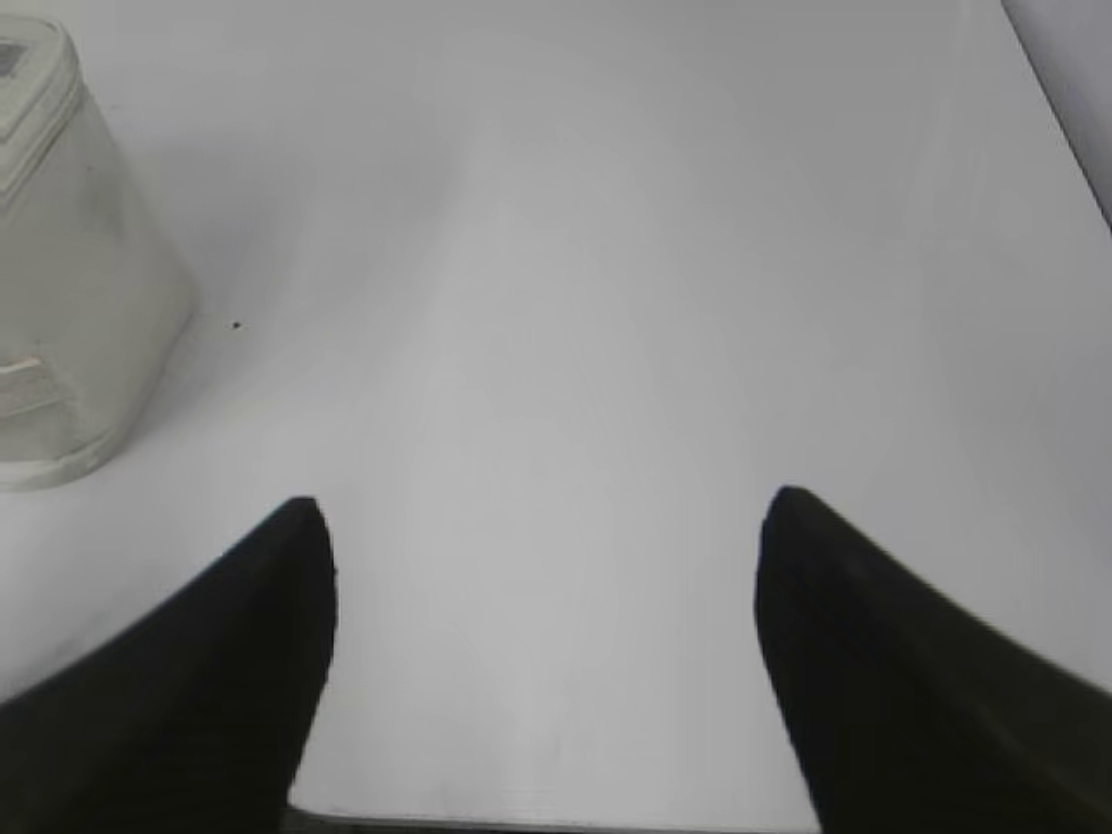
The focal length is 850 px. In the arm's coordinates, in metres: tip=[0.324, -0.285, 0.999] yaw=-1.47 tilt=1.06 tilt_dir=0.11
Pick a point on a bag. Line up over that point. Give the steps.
Bag: pixel (70, 313)
Going straight down, the gripper lands at: (554, 824)
Gap right in the picture ≈ -0.184 m
Gap up in the picture ≈ 0.171 m
Picture right, in the arm's axes = (cos(yaw), sin(yaw)) = (cos(-1.47), sin(-1.47)) = (0.101, -0.995)
Picture up, in the arm's axes = (-sin(yaw), cos(yaw)) = (0.995, 0.101)
Move = gap right × picture right + gap up × picture up = -0.184 × (0.101, -0.995) + 0.171 × (0.995, 0.101) = (0.152, 0.200) m
Target = tip + move = (0.324, -0.285) + (0.152, 0.200) = (0.476, -0.085) m
Length of the move = √(0.152² + 0.200²) = 0.251 m
Lined up to begin with (within 0.02 m)? 0.251 ≥ 0.02, so no
